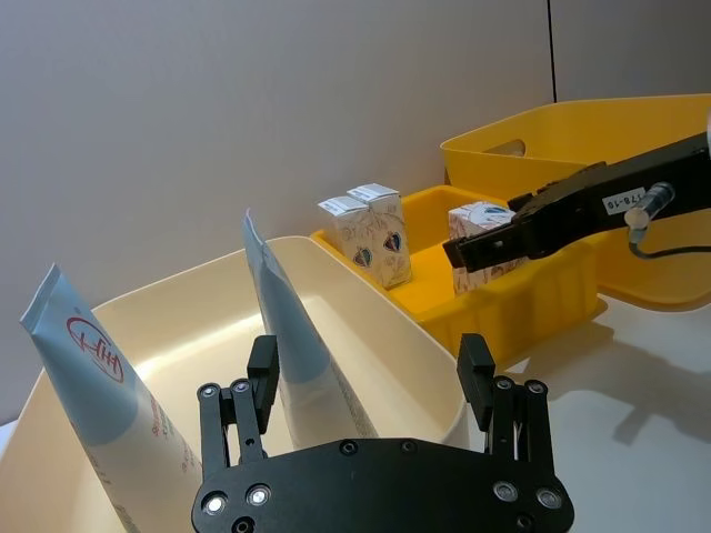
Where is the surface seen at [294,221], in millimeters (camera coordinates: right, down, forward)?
(-66, -52, 485)

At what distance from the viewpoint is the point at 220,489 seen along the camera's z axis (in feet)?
0.392

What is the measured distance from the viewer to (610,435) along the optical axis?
256 millimetres

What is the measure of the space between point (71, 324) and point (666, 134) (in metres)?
0.553

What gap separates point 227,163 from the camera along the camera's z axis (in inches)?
17.32

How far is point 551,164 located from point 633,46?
1.274 ft

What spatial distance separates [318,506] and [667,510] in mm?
200

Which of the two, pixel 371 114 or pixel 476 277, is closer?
pixel 476 277

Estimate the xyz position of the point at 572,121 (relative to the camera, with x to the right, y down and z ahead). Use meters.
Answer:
(0.277, -0.186, 0.550)

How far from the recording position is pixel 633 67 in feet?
1.971

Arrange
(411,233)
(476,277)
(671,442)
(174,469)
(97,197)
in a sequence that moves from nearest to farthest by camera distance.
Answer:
(174,469) → (671,442) → (476,277) → (97,197) → (411,233)

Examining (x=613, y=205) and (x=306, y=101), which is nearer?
(x=613, y=205)

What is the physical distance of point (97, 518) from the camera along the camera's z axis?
28.9 centimetres

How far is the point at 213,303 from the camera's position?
0.467m

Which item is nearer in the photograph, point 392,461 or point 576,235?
point 392,461

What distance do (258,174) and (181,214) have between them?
0.087 meters

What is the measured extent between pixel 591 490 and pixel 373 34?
440 mm

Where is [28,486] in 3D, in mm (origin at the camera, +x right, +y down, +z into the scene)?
(-193, 130, 257)

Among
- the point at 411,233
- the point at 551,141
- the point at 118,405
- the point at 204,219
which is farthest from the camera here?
the point at 551,141

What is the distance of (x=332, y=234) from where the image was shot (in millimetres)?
439

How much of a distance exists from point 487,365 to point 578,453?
136 millimetres

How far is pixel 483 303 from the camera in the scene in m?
0.290

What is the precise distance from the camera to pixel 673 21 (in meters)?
0.602
